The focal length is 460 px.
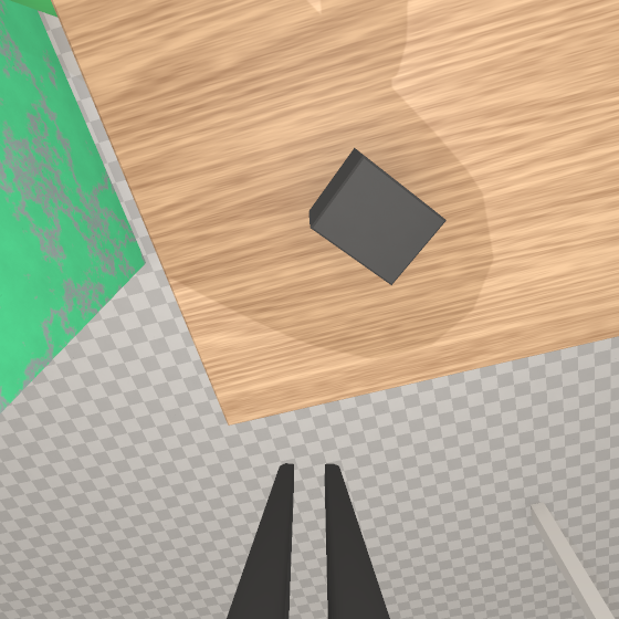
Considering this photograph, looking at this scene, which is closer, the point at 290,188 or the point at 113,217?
the point at 290,188

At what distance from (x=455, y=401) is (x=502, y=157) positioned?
114.7 centimetres

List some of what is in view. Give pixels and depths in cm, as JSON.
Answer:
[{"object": "block", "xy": [374, 218], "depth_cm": 29.7}]

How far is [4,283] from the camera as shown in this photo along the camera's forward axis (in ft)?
2.202

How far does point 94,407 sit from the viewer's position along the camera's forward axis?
1357 millimetres

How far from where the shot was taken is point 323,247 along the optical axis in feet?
1.183

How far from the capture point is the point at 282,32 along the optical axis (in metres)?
0.301

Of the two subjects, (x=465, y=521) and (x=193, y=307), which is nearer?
(x=193, y=307)

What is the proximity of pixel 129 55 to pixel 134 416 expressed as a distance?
4.073 feet

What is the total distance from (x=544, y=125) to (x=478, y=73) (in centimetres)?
6.2

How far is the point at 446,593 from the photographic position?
1729 millimetres

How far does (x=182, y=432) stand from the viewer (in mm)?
1401

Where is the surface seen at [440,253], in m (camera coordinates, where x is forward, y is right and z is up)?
(0.365, 0.104, 0.044)

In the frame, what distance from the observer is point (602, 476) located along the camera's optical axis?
1.507 metres

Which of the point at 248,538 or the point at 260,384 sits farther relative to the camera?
the point at 248,538

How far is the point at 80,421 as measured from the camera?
1378 millimetres

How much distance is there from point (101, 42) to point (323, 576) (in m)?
1.804

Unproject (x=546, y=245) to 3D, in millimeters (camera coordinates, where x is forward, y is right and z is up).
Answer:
(364, 188, 50)
